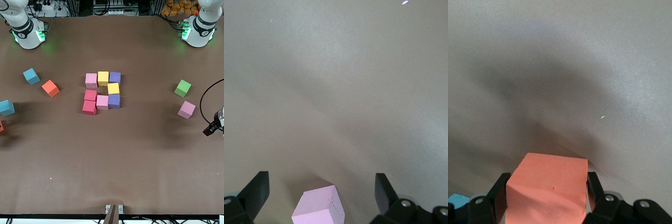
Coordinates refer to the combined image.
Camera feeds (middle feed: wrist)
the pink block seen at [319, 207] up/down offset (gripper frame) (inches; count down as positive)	3
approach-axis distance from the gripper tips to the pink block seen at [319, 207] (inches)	4
